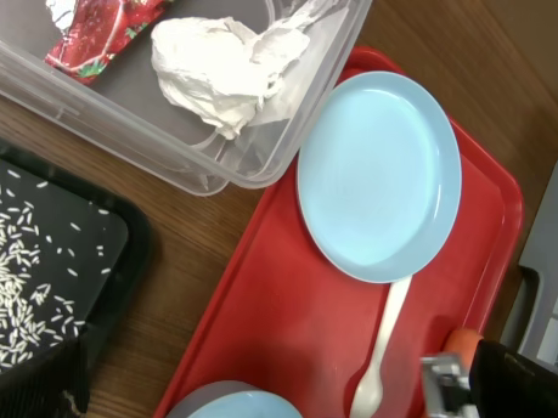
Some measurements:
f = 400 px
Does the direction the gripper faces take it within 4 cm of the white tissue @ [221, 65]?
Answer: no
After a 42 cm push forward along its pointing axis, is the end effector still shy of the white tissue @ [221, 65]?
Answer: no
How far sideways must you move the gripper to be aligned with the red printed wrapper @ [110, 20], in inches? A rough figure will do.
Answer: 4 in left
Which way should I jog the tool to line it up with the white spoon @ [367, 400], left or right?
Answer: right
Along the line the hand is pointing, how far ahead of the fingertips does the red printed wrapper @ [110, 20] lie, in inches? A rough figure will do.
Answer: 8 in
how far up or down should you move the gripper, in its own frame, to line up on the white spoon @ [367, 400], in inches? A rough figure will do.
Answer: 9 in down
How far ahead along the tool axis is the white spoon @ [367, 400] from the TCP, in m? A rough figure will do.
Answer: 0.18 m
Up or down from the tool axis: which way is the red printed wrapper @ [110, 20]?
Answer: up
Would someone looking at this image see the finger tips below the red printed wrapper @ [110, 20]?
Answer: yes
